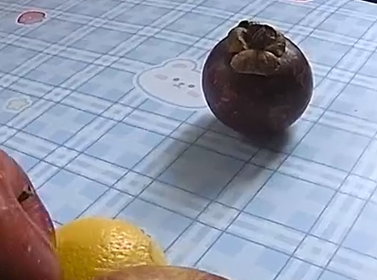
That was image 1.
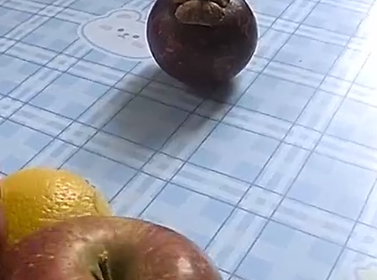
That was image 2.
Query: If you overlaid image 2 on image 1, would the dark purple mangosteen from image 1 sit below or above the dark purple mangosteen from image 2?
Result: Below.
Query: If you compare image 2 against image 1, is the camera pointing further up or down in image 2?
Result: Down.
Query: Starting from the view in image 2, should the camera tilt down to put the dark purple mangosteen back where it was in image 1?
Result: No.
